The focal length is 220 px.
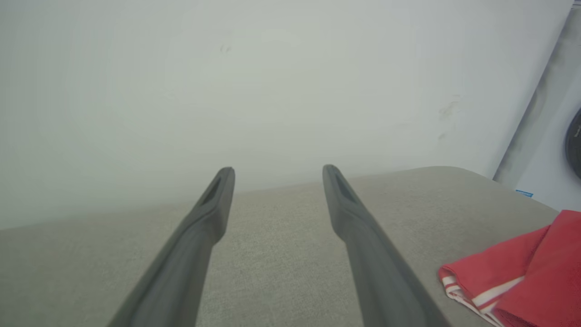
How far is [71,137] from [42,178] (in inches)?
4.52

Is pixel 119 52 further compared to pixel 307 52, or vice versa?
pixel 307 52

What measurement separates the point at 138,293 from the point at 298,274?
0.234 m

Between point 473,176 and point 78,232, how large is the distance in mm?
810

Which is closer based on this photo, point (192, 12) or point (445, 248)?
point (445, 248)

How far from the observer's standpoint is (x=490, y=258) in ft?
0.860

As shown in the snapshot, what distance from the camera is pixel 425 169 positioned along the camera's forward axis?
57.5 centimetres

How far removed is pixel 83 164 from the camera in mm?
452

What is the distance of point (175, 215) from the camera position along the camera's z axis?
0.361 meters

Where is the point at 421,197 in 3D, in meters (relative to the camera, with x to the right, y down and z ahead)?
(0.258, 0.081, 0.432)

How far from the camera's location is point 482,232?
0.340 metres

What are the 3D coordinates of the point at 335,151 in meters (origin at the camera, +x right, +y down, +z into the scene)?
(0.135, -0.014, 0.652)

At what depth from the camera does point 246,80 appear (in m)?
0.496

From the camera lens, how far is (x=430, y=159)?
81.5cm

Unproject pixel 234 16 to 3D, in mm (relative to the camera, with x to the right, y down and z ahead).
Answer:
(-109, -280, 443)

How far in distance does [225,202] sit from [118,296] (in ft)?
0.788

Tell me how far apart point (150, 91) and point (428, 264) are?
1.817 ft

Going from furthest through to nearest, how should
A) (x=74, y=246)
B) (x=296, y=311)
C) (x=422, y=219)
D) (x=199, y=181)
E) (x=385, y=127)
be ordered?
(x=385, y=127)
(x=199, y=181)
(x=422, y=219)
(x=74, y=246)
(x=296, y=311)

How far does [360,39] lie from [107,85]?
22.12 inches

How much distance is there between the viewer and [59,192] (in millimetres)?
456

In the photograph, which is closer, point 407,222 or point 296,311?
point 296,311

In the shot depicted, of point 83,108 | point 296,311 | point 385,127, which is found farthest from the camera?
point 385,127

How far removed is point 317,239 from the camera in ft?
1.023
